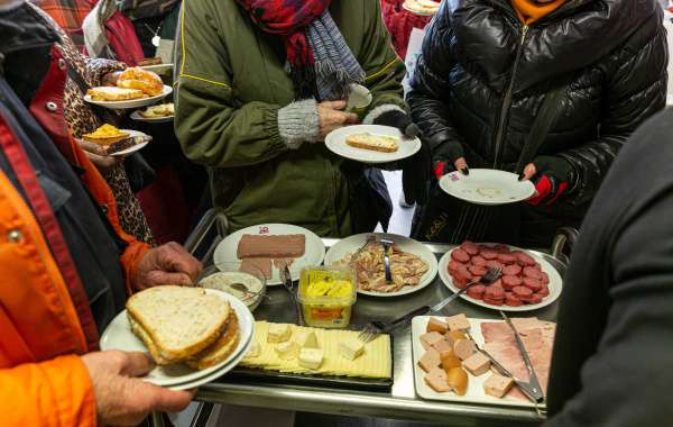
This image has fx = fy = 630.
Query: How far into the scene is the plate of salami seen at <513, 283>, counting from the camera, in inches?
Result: 45.2 in
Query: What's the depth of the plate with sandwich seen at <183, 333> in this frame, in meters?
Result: 0.877 m
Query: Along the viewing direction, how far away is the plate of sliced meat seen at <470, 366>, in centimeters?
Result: 98.7 cm
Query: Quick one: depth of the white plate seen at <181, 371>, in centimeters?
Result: 86.4 cm
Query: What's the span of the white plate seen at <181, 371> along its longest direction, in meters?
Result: 0.209 m
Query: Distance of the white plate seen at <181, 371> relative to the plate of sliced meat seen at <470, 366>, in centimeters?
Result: 44.1 cm
